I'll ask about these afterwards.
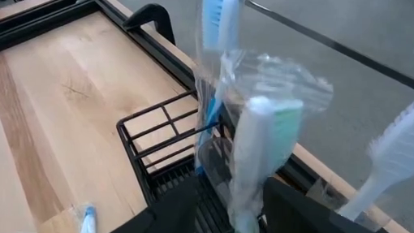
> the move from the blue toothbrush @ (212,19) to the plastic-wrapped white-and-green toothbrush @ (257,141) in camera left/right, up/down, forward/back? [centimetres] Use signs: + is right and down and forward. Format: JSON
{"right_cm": 1.6, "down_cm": 5.7, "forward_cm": -2.7}
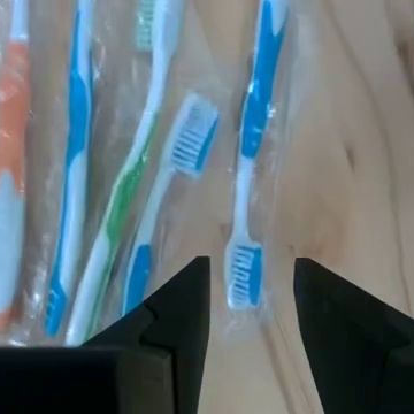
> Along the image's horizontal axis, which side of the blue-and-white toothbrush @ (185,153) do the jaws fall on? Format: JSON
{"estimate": "right"}
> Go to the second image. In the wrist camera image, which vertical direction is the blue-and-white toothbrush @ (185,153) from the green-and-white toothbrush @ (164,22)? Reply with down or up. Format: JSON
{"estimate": "down"}
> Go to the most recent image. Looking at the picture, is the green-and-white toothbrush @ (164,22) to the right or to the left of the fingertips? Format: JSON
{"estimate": "left"}
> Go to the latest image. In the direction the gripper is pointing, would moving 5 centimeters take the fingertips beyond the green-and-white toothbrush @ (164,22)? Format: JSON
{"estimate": false}
